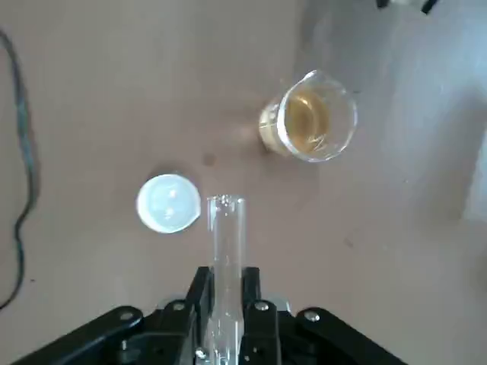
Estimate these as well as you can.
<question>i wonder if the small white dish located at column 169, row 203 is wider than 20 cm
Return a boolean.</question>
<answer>false</answer>
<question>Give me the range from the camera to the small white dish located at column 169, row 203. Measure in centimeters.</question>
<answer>Maybe 33.3 cm.</answer>
